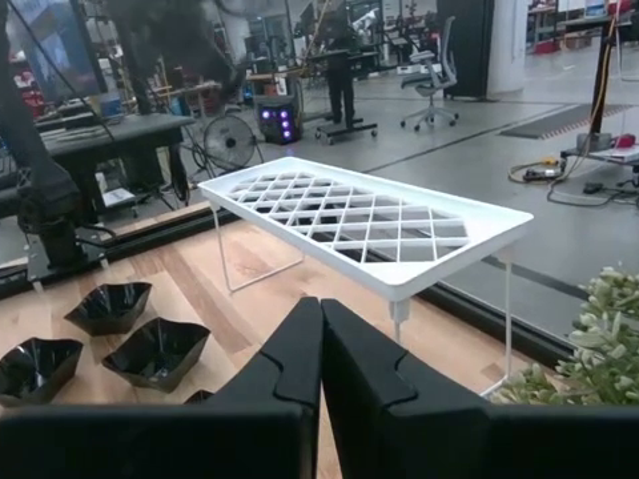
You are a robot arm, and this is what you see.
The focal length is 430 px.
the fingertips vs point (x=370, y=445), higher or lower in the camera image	higher
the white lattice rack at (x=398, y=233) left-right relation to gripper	right
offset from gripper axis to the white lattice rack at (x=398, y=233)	8.1 cm right; 5.6 cm down
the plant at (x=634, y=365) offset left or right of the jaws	10.2 cm right
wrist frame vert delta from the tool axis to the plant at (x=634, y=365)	2.9 cm down
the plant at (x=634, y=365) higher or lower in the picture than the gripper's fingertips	lower
